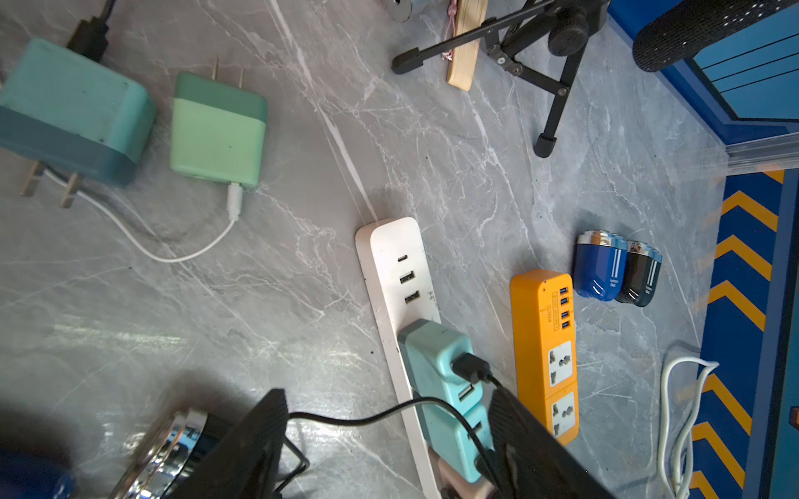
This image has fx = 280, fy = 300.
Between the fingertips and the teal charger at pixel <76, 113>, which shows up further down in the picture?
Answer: the fingertips
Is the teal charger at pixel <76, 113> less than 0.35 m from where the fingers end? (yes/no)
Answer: yes
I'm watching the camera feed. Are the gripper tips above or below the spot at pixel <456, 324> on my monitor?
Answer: below
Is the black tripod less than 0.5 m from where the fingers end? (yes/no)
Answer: yes
